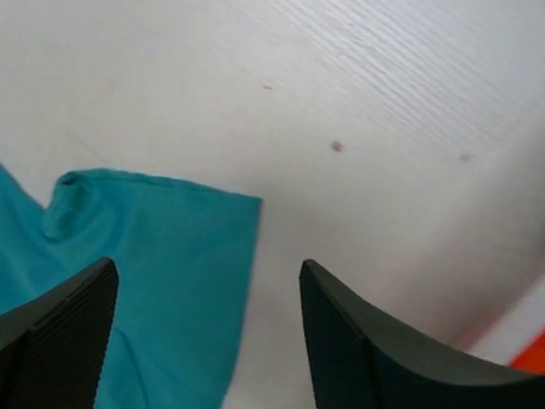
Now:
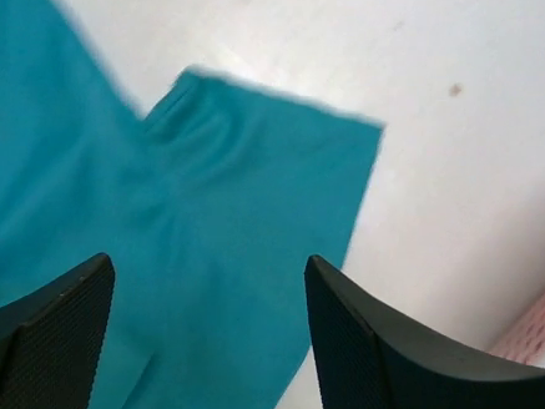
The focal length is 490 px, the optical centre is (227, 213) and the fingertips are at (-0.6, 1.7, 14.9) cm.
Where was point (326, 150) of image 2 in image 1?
[207, 230]
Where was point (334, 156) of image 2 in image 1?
[216, 235]
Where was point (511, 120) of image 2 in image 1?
[402, 170]
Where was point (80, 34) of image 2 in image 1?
out of view
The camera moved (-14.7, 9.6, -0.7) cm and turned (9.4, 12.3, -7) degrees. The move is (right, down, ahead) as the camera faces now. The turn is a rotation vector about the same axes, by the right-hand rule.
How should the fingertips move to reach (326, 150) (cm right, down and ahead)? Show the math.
Same point in image 1: (207, 230)
Lens distortion: small
Corrected for the turn = (207, 230) rotated by (-9.4, -12.3, 7) degrees = (90, 304)
Disparity in x = 90 - 326 = -236 px
Pixels from centre = 90 - 227 = -137 px
Depth = (focal length × move right - pixels from centre × move ahead) / disparity = (490 × (-14.7) - (-137) × (-0.7)) / (-236) = (-7203 - 95.9) / (-236) = -7298.9 / (-236) = 30.9 cm
Right of the camera = (x - centre x) × depth / focal length = (326 - 227) × 30.9 / 490 = 6.2 cm
Down from the camera = (y - centre y) × depth / focal length = (150 - 213) × 30.9 / 490 = -4.0 cm
From the fingertips = (right, down, depth) - fingertips = (6.2, -4.0, 30.9) - (-0.6, 1.7, 14.9) = (6.8, -5.7, 16.0) cm
Would closing now pinch that exact spot? no
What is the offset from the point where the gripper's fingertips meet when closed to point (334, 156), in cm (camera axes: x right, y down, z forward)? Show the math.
Same point in image 1: (216, 235)
Lens distortion: small
Corrected for the turn = (216, 235) rotated by (-9.4, -12.3, 7) degrees = (99, 311)
Disparity in x = 99 - 334 = -235 px
Pixels from centre = 99 - 227 = -128 px
Depth = (focal length × move right - pixels from centre × move ahead) / disparity = (490 × (-14.7) - (-128) × (-0.7)) / (-235) = (-7203 - 89.6) / (-235) = -7292.6 / (-235) = 31.0 cm
Right of the camera = (x - centre x) × depth / focal length = (334 - 227) × 31.0 / 490 = 6.8 cm
Down from the camera = (y - centre y) × depth / focal length = (156 - 213) × 31.0 / 490 = -3.6 cm
From the fingertips = (right, down, depth) - fingertips = (6.8, -3.6, 31.0) - (-0.6, 1.7, 14.9) = (7.4, -5.3, 16.1) cm
Would closing now pinch that exact spot? no
